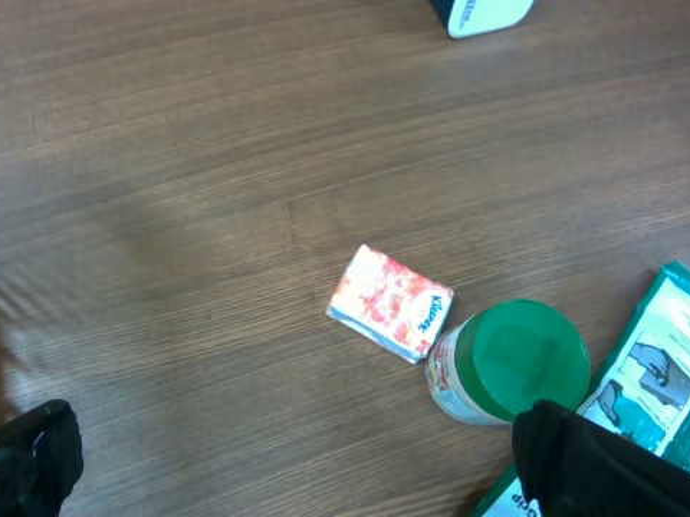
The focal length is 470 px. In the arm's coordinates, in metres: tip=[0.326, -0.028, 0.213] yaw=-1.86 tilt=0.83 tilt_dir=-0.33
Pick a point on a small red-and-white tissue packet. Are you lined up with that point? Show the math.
Small red-and-white tissue packet: at (387, 302)
Spot straight below the gripper: (286, 436)
Gap right in the image ≈ 0.066 m
Gap up in the image ≈ 0.085 m
Image right, in the arm's axes = (cos(yaw), sin(yaw)) = (cos(-1.86), sin(-1.86)) = (-0.285, -0.958)
Image up, in the arm's axes = (-sin(yaw), cos(yaw)) = (0.958, -0.285)
Move = gap right × image right + gap up × image up = 0.066 × (-0.285, -0.958) + 0.085 × (0.958, -0.285) = (0.063, -0.087) m
New position = tip + move = (0.326, -0.028) + (0.063, -0.087) = (0.389, -0.115) m
Distance to move = √(0.063² + (-0.087)²) = 0.107 m
Lined up (within 0.02 m)? 0.107 ≥ 0.02, so no
